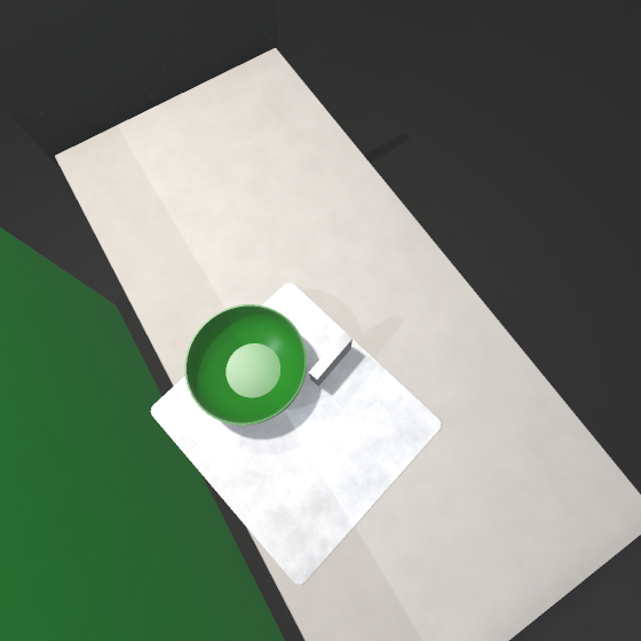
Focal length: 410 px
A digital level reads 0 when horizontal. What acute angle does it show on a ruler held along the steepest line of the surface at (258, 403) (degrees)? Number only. 32
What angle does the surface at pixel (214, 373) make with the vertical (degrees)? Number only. 56
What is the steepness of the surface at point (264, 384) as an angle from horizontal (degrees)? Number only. 0
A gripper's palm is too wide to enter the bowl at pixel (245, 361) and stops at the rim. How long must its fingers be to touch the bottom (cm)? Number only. 7
